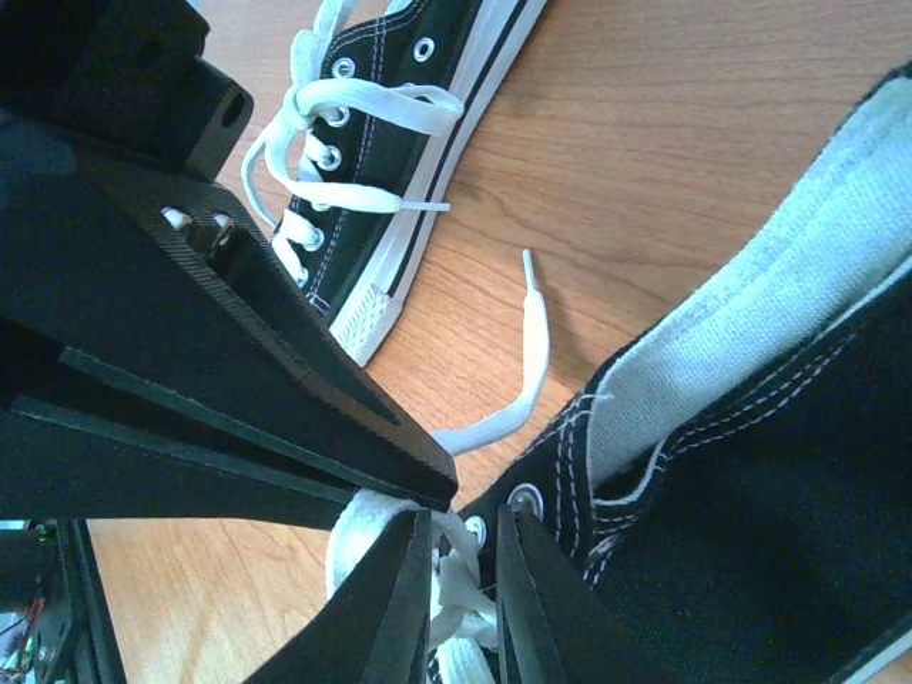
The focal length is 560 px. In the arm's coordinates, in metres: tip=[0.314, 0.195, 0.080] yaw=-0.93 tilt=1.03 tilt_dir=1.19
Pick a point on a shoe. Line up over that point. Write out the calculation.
Shoe: pixel (391, 93)
Where the gripper would land: (480, 540)
Gap right in the image ≈ -0.046 m
Gap up in the image ≈ 0.140 m
Image right, in the arm's axes = (cos(yaw), sin(yaw)) = (cos(-0.93), sin(-0.93)) = (0.598, -0.802)
Image up, in the arm's axes = (-sin(yaw), cos(yaw)) = (0.802, 0.598)
Move = gap right × image right + gap up × image up = -0.046 × (0.598, -0.802) + 0.140 × (0.802, 0.598) = (0.085, 0.121) m
New position = tip + move = (0.314, 0.195) + (0.085, 0.121) = (0.399, 0.316) m
Distance to move = √(0.085² + 0.121²) = 0.148 m
Already lined up (within 0.02 m)? 0.148 ≥ 0.02, so no
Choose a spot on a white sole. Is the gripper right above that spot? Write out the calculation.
White sole: pixel (365, 319)
Where the gripper would land: (480, 540)
Gap right in the image ≈ -0.097 m
Gap up in the image ≈ 0.085 m
Image right, in the arm's axes = (cos(yaw), sin(yaw)) = (cos(-0.93), sin(-0.93)) = (0.598, -0.802)
Image up, in the arm's axes = (-sin(yaw), cos(yaw)) = (0.802, 0.598)
Move = gap right × image right + gap up × image up = -0.097 × (0.598, -0.802) + 0.085 × (0.802, 0.598) = (0.010, 0.129) m
New position = tip + move = (0.314, 0.195) + (0.010, 0.129) = (0.324, 0.324) m
Distance to move = √(0.010² + 0.129²) = 0.129 m
Lined up (within 0.02 m)? 0.129 ≥ 0.02, so no
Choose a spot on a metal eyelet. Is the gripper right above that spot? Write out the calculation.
Metal eyelet: pixel (425, 46)
Where the gripper would land: (480, 540)
Gap right in the image ≈ -0.046 m
Gap up in the image ≈ 0.175 m
Image right, in the arm's axes = (cos(yaw), sin(yaw)) = (cos(-0.93), sin(-0.93)) = (0.598, -0.802)
Image up, in the arm's axes = (-sin(yaw), cos(yaw)) = (0.802, 0.598)
Move = gap right × image right + gap up × image up = -0.046 × (0.598, -0.802) + 0.175 × (0.802, 0.598) = (0.113, 0.142) m
New position = tip + move = (0.314, 0.195) + (0.113, 0.142) = (0.427, 0.337) m
Distance to move = √(0.113² + 0.142²) = 0.181 m
Lined up (within 0.02 m)? 0.181 ≥ 0.02, so no
